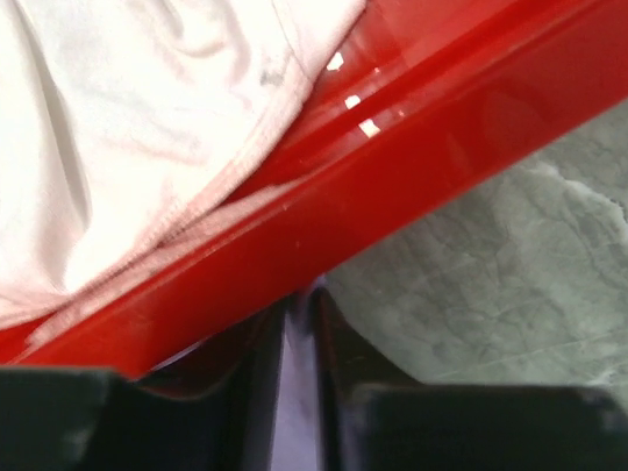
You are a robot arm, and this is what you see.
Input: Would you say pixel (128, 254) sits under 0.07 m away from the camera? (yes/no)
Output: no
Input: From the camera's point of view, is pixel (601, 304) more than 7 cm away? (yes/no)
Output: yes
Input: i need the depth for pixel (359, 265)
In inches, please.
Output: around 5.8 in
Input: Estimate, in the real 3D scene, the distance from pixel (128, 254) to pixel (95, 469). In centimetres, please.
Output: around 10.8 cm
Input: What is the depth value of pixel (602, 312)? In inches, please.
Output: around 5.7 in
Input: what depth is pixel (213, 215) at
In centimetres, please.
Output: around 13.5 cm
